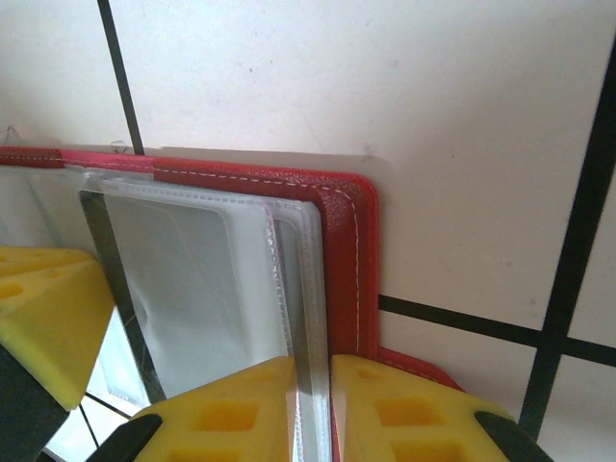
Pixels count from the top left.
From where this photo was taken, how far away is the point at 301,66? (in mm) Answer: 70
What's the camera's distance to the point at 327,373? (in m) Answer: 0.091
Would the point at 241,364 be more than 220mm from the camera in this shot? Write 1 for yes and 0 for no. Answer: 0
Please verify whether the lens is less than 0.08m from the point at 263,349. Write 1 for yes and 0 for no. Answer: 0
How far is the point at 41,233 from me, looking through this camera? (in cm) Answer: 13.2
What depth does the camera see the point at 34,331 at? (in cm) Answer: 9.1
